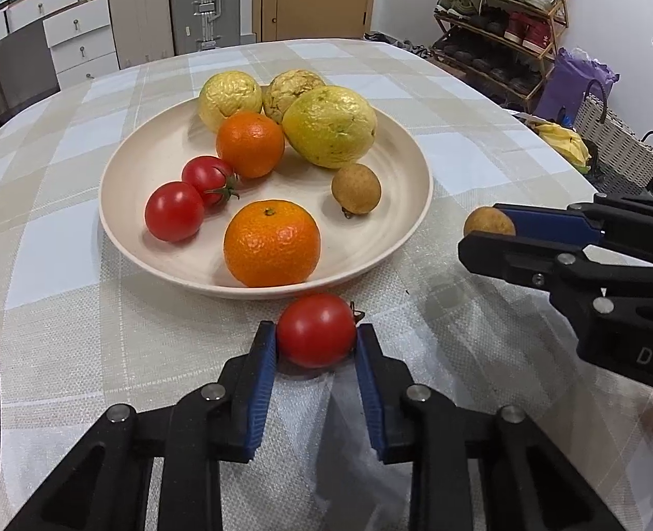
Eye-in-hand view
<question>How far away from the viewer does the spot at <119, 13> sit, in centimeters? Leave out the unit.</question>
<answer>101.3</answer>
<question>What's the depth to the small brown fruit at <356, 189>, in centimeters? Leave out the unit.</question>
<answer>17.3</answer>
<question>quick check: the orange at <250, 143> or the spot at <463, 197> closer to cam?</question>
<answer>orange at <250, 143></answer>
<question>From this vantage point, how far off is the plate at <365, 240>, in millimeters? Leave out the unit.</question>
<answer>179</answer>
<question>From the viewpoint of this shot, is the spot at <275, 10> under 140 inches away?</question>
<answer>yes</answer>
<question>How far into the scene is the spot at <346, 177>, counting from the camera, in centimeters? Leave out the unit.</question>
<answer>17.4</answer>
